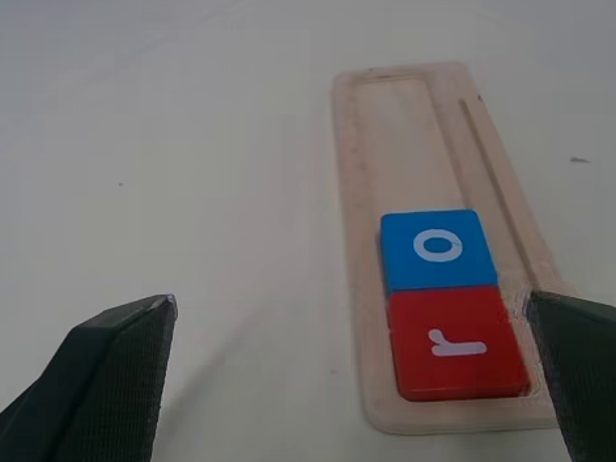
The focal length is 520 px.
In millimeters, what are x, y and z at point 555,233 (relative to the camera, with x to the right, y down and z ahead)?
(78, 1, 160)

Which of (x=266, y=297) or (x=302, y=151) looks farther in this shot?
(x=302, y=151)

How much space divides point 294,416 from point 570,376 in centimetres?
6.7

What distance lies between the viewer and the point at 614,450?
72mm

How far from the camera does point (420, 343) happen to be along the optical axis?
128mm

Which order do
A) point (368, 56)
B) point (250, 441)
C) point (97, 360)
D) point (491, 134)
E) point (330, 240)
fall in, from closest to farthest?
1. point (97, 360)
2. point (250, 441)
3. point (330, 240)
4. point (491, 134)
5. point (368, 56)

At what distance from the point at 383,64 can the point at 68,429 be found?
0.695ft

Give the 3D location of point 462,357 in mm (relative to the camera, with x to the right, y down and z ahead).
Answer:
(38, 31, 125)

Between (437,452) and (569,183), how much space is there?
108 mm

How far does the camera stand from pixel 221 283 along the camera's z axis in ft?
0.518

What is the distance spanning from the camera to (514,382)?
12.0cm

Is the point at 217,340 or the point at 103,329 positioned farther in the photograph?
the point at 217,340

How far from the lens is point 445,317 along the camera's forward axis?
132 mm

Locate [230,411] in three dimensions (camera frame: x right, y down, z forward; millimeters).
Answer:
(-20, 46, 128)

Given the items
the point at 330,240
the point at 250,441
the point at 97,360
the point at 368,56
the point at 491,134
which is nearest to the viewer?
the point at 97,360

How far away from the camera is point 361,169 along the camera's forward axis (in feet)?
0.625

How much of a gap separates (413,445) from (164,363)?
2.49 inches

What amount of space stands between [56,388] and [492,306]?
0.106m

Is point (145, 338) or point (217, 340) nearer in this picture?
point (145, 338)

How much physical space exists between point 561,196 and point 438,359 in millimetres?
82

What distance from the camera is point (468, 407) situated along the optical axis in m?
0.121

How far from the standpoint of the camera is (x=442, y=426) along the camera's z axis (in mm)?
119

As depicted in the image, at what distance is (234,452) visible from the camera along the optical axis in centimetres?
12.0
